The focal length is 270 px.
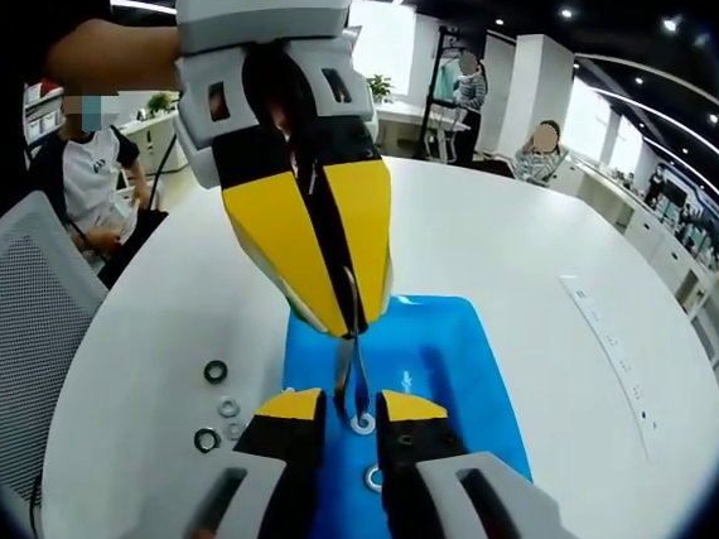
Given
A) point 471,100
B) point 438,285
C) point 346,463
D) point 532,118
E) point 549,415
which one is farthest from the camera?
point 532,118

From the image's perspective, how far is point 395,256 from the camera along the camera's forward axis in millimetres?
299

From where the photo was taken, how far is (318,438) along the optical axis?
2.97 inches

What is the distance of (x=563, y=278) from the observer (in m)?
0.31

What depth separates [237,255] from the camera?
0.27m

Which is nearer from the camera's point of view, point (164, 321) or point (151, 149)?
point (164, 321)

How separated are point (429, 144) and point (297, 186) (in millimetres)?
2352

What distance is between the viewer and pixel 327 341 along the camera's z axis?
0.19 metres

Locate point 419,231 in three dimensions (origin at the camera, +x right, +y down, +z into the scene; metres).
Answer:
(0.080, -0.051, 0.349)

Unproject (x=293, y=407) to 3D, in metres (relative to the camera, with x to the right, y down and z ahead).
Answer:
(-0.025, 0.052, 0.089)

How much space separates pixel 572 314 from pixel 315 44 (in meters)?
0.36

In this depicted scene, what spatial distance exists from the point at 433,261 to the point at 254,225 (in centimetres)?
26.2

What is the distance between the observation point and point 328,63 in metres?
0.09

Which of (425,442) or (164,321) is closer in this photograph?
(425,442)

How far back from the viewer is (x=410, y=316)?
0.595 ft

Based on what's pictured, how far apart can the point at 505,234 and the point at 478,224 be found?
47 mm

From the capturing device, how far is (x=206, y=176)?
0.238 feet

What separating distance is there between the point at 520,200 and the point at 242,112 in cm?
63.0

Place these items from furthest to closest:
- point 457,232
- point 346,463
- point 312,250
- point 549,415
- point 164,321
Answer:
point 457,232 > point 164,321 > point 549,415 > point 346,463 > point 312,250

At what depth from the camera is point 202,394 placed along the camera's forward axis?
0.15m

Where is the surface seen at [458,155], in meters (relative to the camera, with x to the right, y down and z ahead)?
(0.897, -1.025, 2.137)

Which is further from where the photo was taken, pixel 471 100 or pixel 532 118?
pixel 532 118

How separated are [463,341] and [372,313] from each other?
0.13m
